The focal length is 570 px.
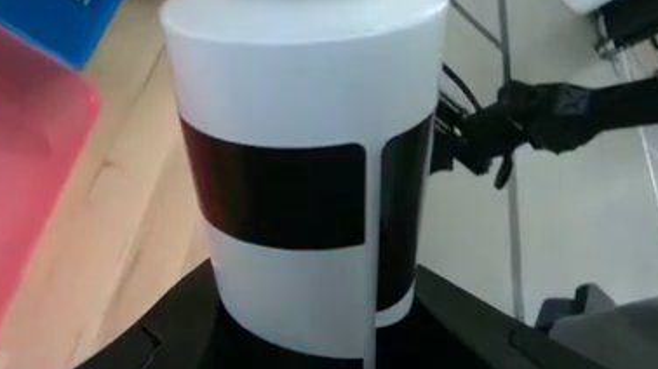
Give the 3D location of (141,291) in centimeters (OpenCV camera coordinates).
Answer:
(-13.8, 7.9, 40.2)

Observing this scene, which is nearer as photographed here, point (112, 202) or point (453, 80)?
point (112, 202)

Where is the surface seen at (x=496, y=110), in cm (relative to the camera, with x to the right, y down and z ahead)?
(21.2, -9.5, 75.3)

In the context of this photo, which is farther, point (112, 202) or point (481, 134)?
point (481, 134)

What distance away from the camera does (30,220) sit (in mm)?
360

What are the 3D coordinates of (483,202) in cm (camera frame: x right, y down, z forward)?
(65.5, 7.8, 254.5)

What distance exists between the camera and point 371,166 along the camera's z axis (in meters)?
0.06

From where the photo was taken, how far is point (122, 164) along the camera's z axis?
16.80 inches

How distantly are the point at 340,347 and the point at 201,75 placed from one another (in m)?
0.04

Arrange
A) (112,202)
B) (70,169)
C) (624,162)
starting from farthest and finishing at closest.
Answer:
1. (624,162)
2. (112,202)
3. (70,169)

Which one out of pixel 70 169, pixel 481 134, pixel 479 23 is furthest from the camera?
pixel 479 23

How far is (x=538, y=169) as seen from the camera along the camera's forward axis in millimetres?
3059

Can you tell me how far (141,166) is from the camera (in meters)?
0.44

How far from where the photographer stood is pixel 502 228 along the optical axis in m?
2.58

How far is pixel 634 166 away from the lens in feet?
13.26

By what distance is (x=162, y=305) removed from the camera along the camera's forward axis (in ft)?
0.26

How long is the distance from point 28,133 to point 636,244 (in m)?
3.75

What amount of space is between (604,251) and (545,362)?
3485 mm

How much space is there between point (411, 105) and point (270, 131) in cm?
1.6

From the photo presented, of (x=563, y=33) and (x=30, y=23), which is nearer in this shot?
(x=30, y=23)

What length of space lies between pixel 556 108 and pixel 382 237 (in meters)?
0.71

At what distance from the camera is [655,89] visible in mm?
738

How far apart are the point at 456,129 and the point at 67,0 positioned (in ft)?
1.70
